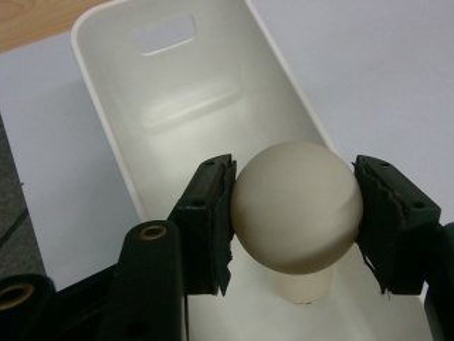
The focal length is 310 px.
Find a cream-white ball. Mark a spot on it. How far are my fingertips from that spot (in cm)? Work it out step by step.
Where the fingertips would meet: pixel (291, 191), depth ≈ 11.4 cm
Cream-white ball: pixel (295, 205), depth ≈ 8.6 cm
Forward = object depth − fingertip depth = 8.6 − 11.4 = -2.8 cm
Right of the fingertips ≈ -0.1 cm
Down from the fingertips ≈ 0.2 cm
Distance = √(forward² + right² + down²) = √((-2.8)² + (-0.1)² + 0.2²) = 2.8 cm
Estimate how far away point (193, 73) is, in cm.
24.0
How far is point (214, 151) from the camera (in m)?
0.244
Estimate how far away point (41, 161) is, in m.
0.240
